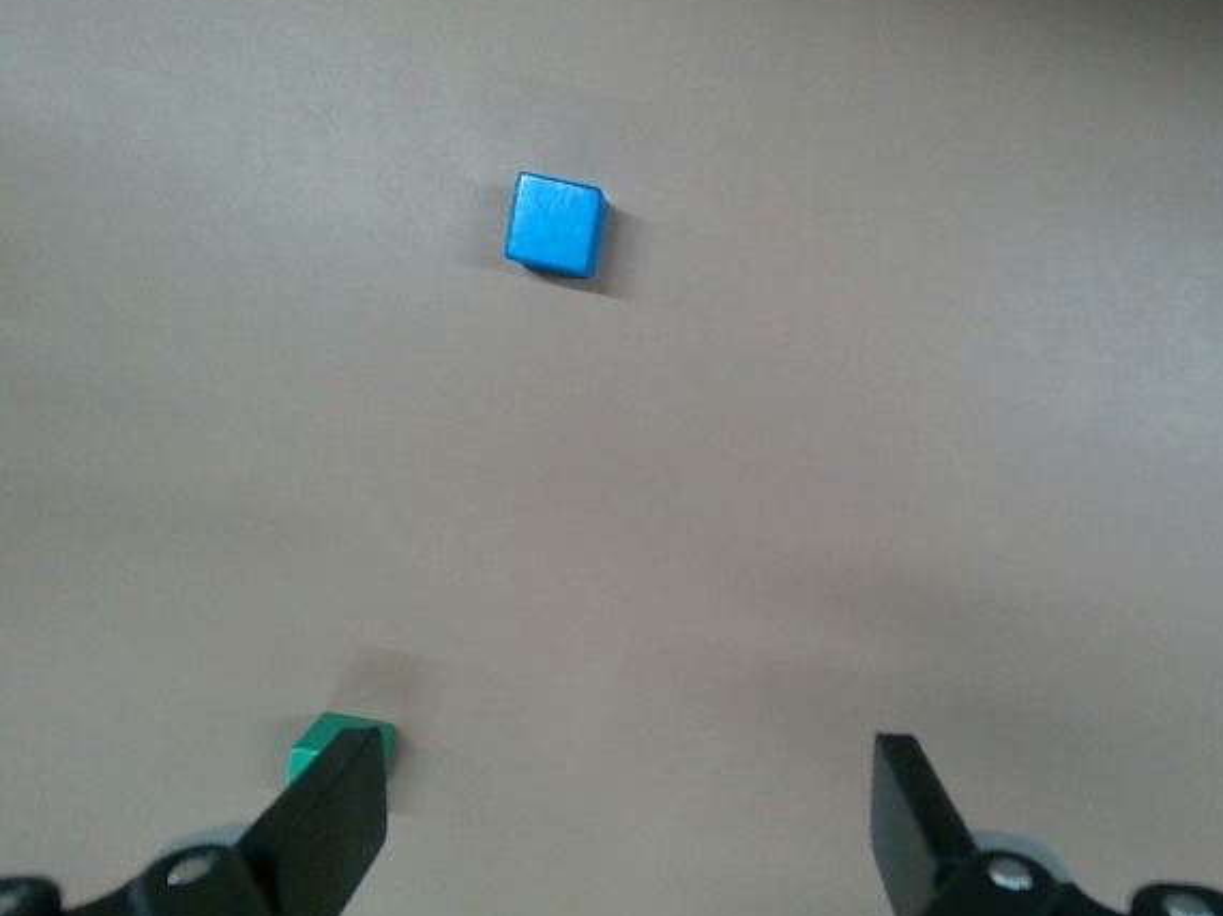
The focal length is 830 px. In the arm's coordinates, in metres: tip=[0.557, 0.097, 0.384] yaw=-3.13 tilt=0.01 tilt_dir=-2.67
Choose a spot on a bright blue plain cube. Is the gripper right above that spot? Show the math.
Bright blue plain cube: at (554, 213)
Where the gripper would land: (665, 476)
Error right in the picture ≈ -0.061 m
Error up in the picture ≈ 0.163 m
Picture right, in the arm's axes = (cos(yaw), sin(yaw)) = (cos(-3.13), sin(-3.13)) = (-1.000, -0.012)
Picture up, in the arm's axes = (-sin(yaw), cos(yaw)) = (0.012, -1.000)
Move = error right * picture right + error up * picture up = -0.061 * (-1.000, -0.012) + 0.163 * (0.012, -1.000) = (0.063, -0.162) m
New position = tip + move = (0.557, 0.097) + (0.063, -0.162) = (0.620, -0.065) m
Length of the move = sqrt(0.063^2 + (-0.162)^2) = 0.174 m
Lined up (within 0.02 m)? 0.174 >= 0.02, so no
